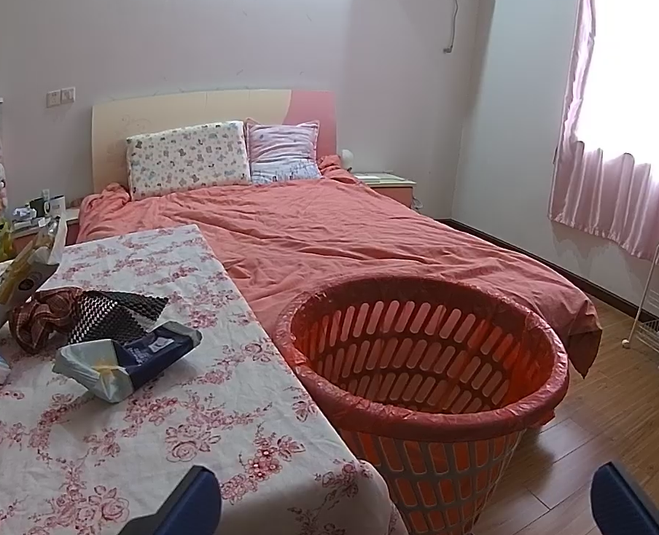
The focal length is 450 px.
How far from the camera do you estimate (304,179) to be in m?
2.550

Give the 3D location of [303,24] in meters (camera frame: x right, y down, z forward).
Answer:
(-0.228, -1.591, 2.623)

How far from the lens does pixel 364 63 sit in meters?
2.883

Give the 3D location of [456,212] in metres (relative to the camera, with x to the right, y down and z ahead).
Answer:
(1.012, -0.465, 3.532)

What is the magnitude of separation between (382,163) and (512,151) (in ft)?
3.064

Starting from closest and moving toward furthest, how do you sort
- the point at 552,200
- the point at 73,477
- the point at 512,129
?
1. the point at 73,477
2. the point at 552,200
3. the point at 512,129

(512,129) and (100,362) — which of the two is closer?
(100,362)

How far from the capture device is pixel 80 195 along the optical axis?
2.373 meters

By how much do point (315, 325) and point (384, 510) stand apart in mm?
262

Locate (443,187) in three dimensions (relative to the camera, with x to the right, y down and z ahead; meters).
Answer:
(0.891, -0.658, 3.497)

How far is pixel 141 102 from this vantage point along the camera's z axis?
2.309 metres

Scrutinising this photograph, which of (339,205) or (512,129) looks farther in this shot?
(512,129)

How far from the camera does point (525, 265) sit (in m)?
1.369

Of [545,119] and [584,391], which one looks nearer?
[584,391]

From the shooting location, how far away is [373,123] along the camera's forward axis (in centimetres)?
306.8

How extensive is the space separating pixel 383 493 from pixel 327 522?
1.57 inches

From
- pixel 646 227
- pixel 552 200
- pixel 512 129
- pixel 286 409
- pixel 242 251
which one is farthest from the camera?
pixel 512 129

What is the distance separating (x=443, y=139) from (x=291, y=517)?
3454 mm

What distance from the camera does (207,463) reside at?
0.783ft

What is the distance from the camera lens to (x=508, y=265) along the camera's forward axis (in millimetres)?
1341

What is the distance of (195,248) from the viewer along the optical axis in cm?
61.3

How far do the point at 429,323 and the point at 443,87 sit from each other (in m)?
3.106

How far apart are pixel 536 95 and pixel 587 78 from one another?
17.44 inches
